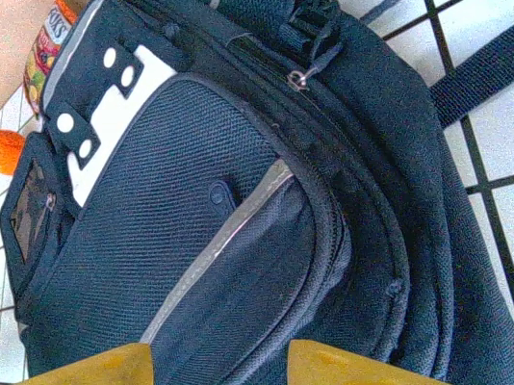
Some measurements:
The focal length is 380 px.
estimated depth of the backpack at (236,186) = 169 mm
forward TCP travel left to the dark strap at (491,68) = 121 mm
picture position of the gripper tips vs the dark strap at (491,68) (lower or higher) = lower
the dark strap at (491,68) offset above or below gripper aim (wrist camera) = up by 58 mm
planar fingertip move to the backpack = right by 9 mm, then up by 11 mm
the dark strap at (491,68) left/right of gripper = right
